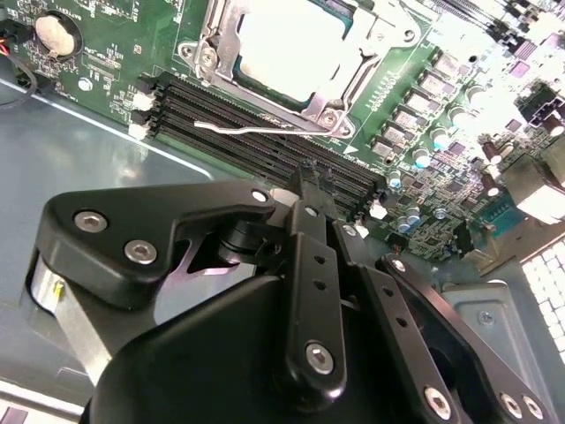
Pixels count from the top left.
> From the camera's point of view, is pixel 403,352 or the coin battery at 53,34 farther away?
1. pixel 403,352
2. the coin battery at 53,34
2
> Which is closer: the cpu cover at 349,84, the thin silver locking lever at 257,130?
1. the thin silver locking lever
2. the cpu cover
2
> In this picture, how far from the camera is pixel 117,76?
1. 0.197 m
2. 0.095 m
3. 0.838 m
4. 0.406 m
1
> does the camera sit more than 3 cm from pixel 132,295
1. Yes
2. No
1
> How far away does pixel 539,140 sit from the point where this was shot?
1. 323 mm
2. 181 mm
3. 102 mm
2
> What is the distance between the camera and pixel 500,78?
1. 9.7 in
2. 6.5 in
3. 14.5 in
2
